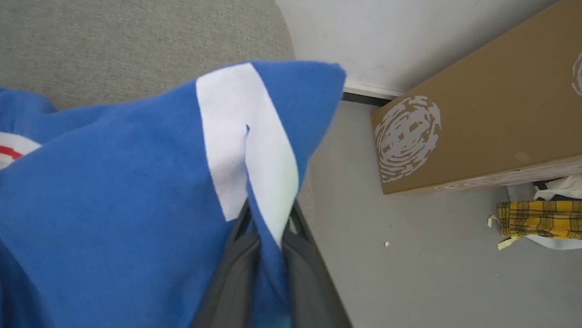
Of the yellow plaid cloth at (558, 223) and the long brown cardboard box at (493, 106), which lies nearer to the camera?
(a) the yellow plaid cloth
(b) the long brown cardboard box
b
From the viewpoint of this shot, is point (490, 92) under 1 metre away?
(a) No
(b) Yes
b
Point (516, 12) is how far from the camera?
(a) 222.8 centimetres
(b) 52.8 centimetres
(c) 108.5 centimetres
b
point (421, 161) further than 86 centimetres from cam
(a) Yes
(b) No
b
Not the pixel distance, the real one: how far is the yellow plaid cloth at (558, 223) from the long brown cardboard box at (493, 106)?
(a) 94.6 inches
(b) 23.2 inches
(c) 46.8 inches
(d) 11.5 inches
b
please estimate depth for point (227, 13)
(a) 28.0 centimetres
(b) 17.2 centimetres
a
